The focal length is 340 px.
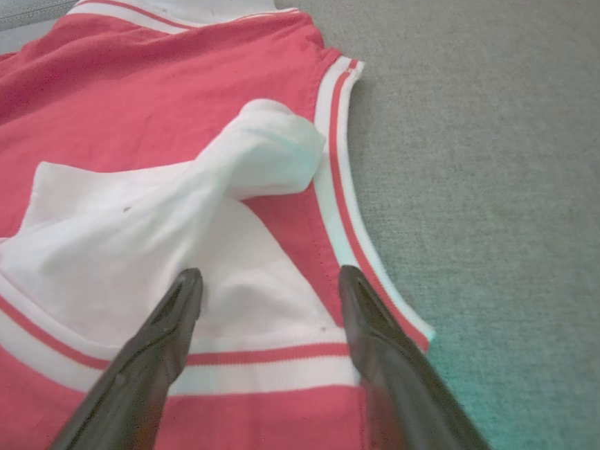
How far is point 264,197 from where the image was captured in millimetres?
139

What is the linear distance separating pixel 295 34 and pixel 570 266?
0.564 ft

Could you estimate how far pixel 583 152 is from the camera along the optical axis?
0.155 m

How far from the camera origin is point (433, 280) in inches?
4.92

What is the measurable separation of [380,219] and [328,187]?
0.024m

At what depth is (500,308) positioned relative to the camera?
4.71 inches

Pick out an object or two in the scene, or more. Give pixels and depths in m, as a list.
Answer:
- folded white sleeve (153,229): 0.105 m

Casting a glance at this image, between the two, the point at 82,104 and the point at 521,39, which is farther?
the point at 521,39

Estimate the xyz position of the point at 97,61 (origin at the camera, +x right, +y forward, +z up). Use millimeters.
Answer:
(-115, 188, 93)

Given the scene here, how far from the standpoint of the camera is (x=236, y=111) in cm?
16.5

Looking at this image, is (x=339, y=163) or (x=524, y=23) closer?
(x=339, y=163)

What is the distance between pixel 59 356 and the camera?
0.317ft

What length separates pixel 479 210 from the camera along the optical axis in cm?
14.0

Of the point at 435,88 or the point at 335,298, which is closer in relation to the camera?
the point at 335,298

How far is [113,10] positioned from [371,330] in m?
0.233

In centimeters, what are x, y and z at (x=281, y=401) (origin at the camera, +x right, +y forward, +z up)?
(-0.5, 9.7, -5.2)

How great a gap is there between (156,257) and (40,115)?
13.9 cm

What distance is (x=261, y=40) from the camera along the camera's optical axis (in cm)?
20.2
